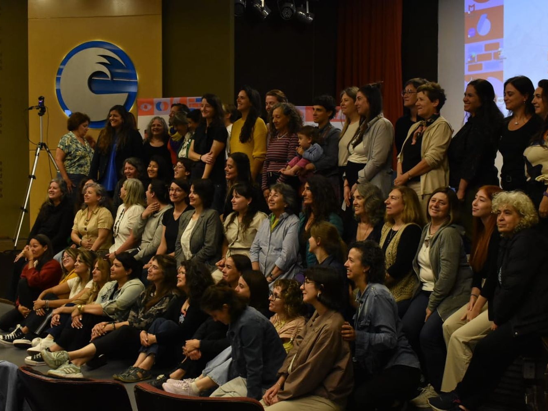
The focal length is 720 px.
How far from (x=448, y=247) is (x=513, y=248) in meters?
0.56

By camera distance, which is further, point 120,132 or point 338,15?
point 338,15

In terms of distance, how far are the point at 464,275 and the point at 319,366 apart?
1170 mm

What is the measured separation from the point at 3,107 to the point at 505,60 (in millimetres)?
6383

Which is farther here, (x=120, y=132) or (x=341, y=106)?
(x=120, y=132)

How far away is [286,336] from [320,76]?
22.2 ft

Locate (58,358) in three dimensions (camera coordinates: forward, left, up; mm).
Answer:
(4974, 1484, -1052)

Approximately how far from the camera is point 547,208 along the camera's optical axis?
3.76 meters

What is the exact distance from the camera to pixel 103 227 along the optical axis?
6.35 meters

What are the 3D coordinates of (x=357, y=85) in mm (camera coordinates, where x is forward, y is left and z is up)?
(10107, -1172, 1697)

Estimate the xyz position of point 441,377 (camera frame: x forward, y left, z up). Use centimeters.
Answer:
(399, -93, -96)

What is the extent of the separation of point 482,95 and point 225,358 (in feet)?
7.54

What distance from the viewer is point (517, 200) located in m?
3.66

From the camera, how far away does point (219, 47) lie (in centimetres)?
850

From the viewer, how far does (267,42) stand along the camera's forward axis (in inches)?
395

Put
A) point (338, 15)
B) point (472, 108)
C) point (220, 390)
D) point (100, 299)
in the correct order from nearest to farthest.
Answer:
1. point (220, 390)
2. point (472, 108)
3. point (100, 299)
4. point (338, 15)

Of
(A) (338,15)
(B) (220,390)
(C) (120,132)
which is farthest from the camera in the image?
(A) (338,15)

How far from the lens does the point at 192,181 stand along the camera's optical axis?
5.87 metres

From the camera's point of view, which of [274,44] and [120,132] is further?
[274,44]

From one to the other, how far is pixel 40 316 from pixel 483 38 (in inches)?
228

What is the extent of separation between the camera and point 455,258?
4124mm

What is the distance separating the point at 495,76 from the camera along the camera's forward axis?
321 inches

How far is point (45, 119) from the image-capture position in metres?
8.86
